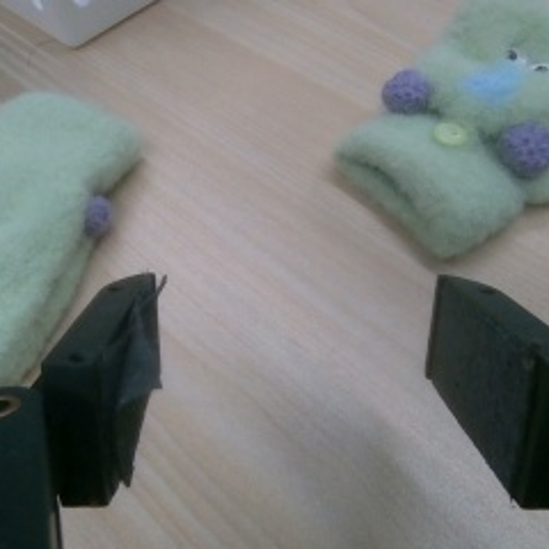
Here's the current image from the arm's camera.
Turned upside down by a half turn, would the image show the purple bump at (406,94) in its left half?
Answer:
yes
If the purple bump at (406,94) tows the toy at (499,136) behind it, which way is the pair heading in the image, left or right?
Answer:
left
